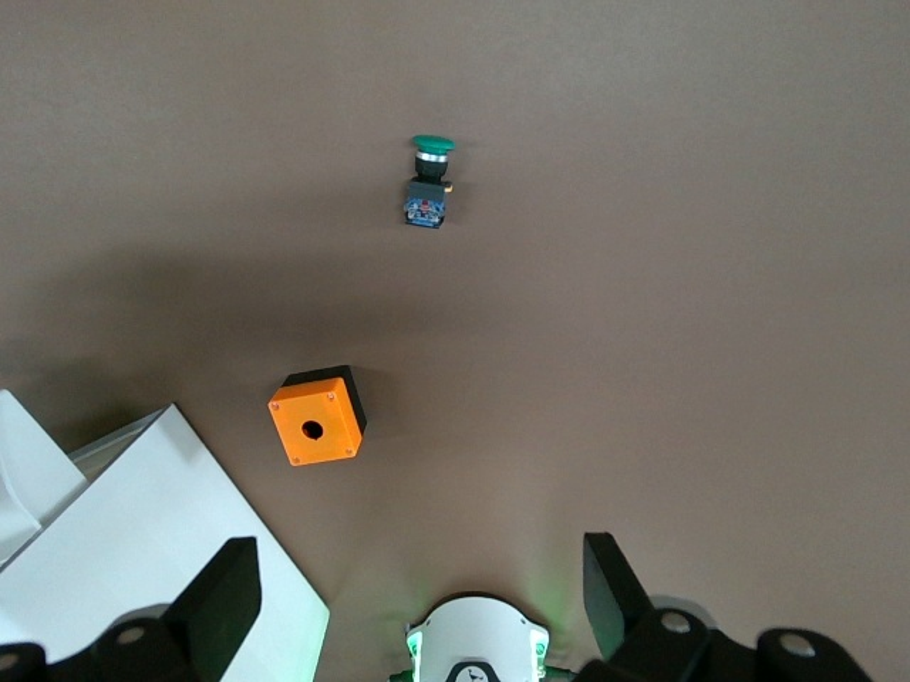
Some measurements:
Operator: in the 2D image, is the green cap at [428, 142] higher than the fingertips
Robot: Yes
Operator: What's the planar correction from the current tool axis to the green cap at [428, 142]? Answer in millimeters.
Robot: 12 millimetres left; 197 millimetres up
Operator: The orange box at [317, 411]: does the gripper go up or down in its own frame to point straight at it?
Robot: Down
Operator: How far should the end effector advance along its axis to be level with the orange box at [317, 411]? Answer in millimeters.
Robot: Approximately 383 millimetres
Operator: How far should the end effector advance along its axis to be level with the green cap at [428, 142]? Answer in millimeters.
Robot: Approximately 343 millimetres
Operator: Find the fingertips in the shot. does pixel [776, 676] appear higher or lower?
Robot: Lower
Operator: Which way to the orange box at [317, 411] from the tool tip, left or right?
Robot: Left
